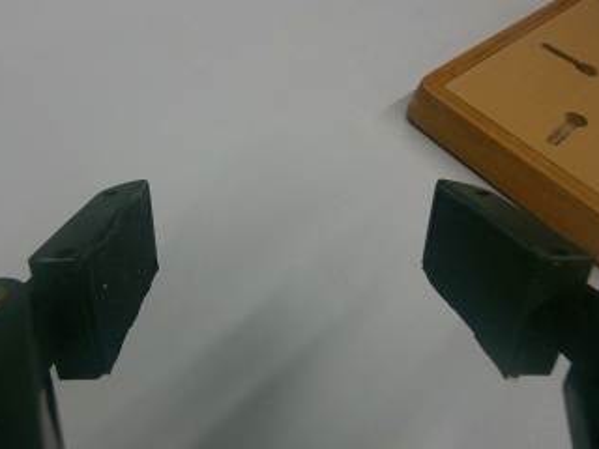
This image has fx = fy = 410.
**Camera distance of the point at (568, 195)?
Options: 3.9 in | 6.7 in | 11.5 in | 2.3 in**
6.7 in

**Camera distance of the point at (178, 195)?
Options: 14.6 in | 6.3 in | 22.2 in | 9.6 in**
6.3 in

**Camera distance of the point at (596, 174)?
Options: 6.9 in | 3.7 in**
6.9 in

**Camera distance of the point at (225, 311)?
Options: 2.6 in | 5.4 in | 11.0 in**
5.4 in

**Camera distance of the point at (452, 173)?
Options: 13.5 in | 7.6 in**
7.6 in

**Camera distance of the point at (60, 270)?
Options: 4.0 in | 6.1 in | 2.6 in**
2.6 in

